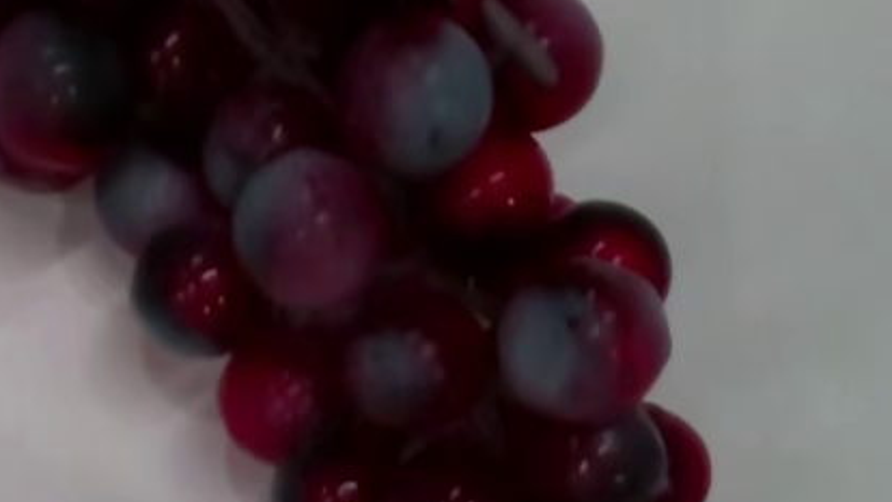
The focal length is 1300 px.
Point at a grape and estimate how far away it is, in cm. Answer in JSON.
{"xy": [416, 78], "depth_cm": 14.5}
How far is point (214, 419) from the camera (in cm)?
18.8
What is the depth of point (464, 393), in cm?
15.5
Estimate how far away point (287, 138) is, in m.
0.158
